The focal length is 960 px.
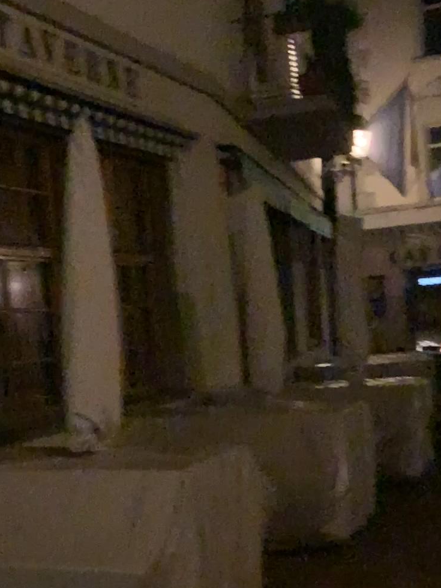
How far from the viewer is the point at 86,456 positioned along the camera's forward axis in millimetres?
4166

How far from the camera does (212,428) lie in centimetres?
481

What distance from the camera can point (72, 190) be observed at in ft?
14.0

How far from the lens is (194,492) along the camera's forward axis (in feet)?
13.0

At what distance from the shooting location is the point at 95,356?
14.3 feet

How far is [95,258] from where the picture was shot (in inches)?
170

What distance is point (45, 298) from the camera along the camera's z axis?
4.27 metres

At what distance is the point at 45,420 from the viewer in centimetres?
478
